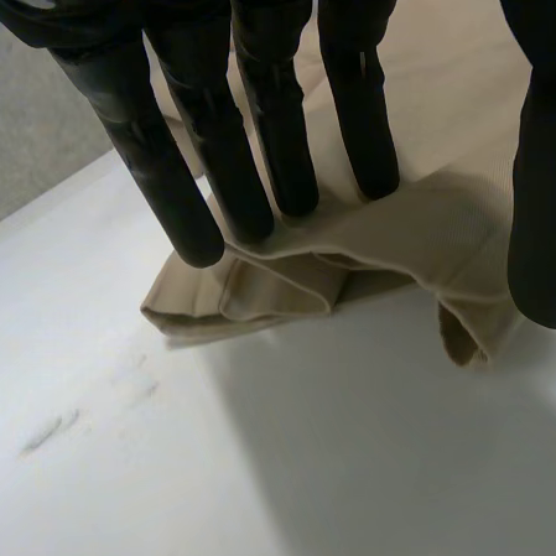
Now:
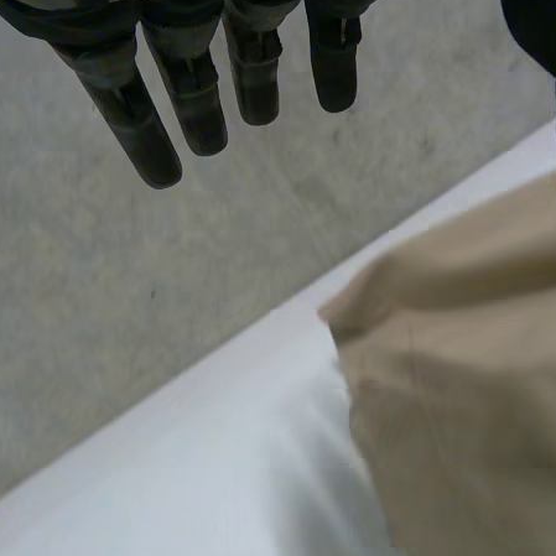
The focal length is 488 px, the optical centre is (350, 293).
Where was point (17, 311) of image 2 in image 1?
out of view
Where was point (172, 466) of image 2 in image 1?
[101, 196]
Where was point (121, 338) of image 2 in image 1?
[45, 114]
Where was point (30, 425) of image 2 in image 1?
out of view
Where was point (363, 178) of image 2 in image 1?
out of view
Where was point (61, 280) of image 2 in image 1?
out of view
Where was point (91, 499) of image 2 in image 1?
[35, 228]
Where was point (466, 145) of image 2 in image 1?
out of view
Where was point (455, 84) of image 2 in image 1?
out of view
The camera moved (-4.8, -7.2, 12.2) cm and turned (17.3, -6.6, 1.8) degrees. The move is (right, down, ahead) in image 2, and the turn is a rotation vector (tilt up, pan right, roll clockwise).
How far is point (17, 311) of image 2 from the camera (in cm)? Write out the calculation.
Same point in image 1: out of view, so can't triangulate
Estimated depth ≈ 53.1 cm
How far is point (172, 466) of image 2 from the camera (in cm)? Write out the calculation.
Same point in image 1: (101, 196)
Lens distortion: small
Corrected for the turn = (101, 196) rotated by (-17.3, 6.6, -1.8) degrees = (170, 353)
Shift in y = 353 − 466 = -113 px
Pixels from centre = 353 − 293 = 60 px
Depth = (focal length × move down − pixels from centre × move ahead) ÷ shift = (488 × (-7.2) − 60 × 12.2) ÷ (-113) = (-3513.6 − 732) ÷ (-113) = -4245.6 ÷ (-113) = 37.6 cm
